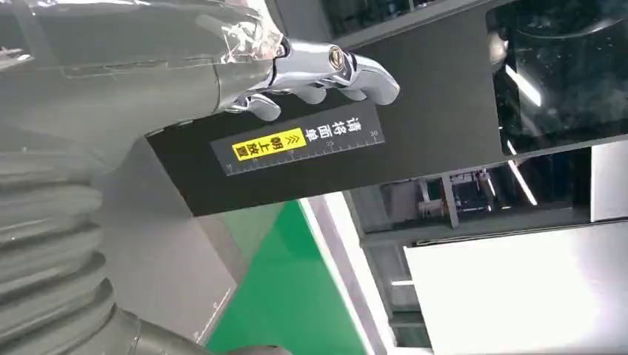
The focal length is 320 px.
Next, the distance between point (x=180, y=306) and point (x=452, y=126).
[A] 15.7 inches
[B] 8.4 inches
A
Camera-to-point (x=395, y=255) range?
[A] 272.5 inches
[B] 189.4 inches
[C] 131.7 inches
C
between point (x=472, y=195) and point (x=161, y=317) which is further from camera
[A] point (x=161, y=317)
[B] point (x=472, y=195)
B
Give me the range from the camera to point (x=568, y=226).
[A] 97.0 inches
[B] 58.5 inches
A
Estimate the true distance between point (x=472, y=195) and point (x=395, y=255).
[A] 39.8 inches
[B] 64.7 inches
[C] 105.4 inches
[D] 171.5 inches
A
depth from camera for point (x=452, y=126)
[A] 22.0 inches
[B] 71.3 inches
[C] 39.6 inches
[D] 12.2 inches
D
